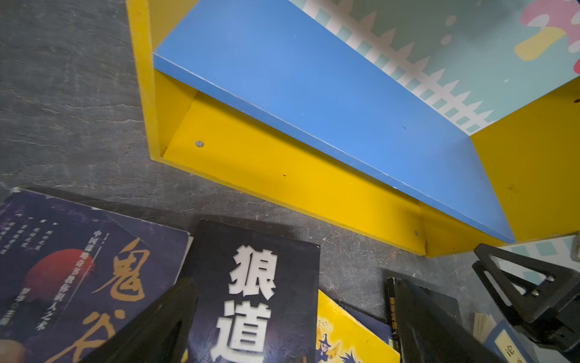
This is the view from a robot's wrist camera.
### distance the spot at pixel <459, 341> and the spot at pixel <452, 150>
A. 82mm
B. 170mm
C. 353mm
C

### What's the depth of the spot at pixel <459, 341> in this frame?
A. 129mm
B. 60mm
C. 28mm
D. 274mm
B

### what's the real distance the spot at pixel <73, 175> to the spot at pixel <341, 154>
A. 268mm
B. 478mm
A

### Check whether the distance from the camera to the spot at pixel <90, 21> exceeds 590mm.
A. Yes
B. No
B

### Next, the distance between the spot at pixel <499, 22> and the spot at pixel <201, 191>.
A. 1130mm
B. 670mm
B

